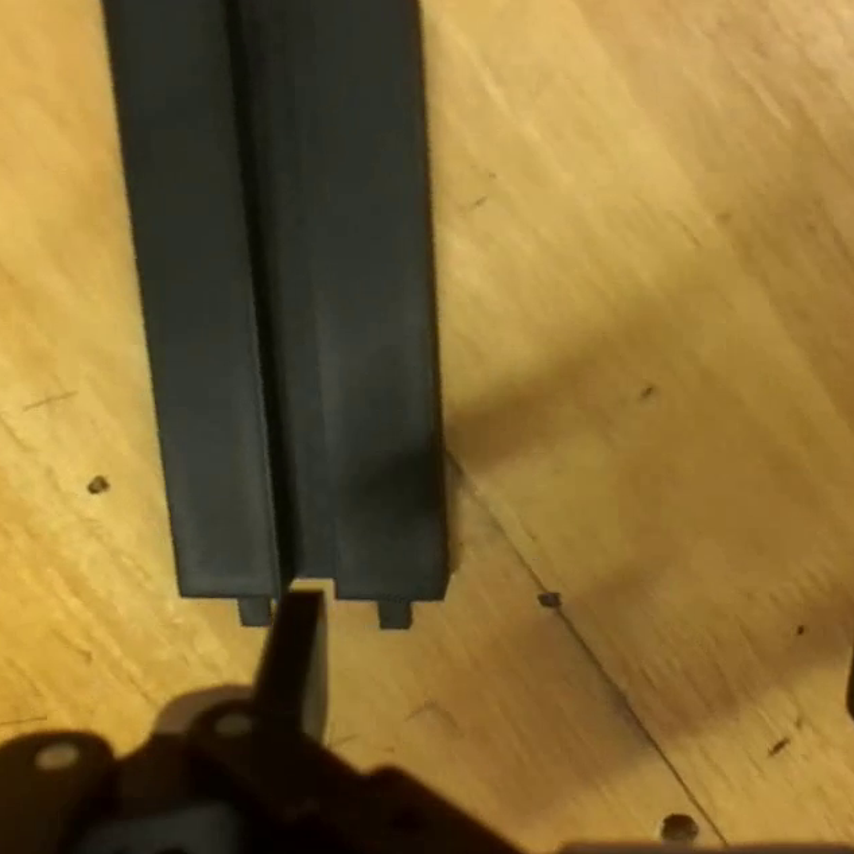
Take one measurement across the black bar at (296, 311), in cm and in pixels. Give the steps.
True size ≈ 6.3 cm
Edge pixels: (143, 321), (436, 303)
Size in the image = √((436 − 143)² + (321 − 303)²) = 294 px
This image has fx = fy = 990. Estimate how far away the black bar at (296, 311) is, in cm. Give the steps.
Depth = focal length × true size / size in the image = 990 × 6.3 / 294 = 21.2 cm
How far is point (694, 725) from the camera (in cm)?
23.8
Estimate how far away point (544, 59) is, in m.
0.200
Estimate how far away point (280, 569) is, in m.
0.223
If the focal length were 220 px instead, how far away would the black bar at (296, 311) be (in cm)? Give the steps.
Depth = focal length × true size / size in the image = 220 × 6.3 / 294 = 4.7 cm
